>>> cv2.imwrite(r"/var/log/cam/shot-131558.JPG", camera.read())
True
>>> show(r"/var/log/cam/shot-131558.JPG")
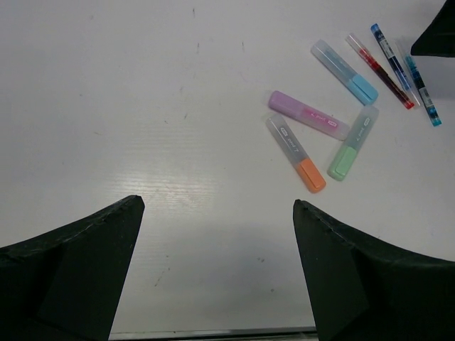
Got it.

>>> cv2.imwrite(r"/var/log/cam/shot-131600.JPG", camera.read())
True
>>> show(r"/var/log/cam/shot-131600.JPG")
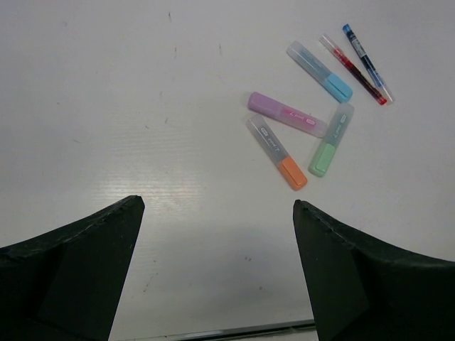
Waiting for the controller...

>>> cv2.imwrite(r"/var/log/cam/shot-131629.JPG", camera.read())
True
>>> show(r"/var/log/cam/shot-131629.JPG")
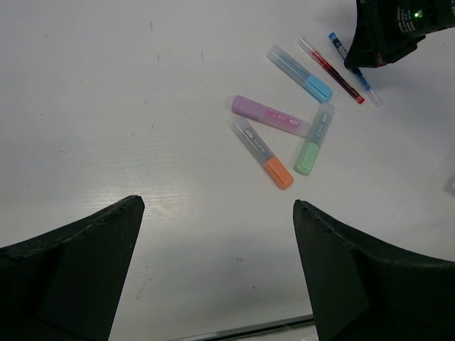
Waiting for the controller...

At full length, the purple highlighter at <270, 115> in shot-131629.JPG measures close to 4.6 in.
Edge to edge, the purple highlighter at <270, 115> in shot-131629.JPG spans 1.0 in.
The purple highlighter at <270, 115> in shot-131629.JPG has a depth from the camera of 15.5 in.
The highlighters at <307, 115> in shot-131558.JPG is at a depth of 14.7 in.
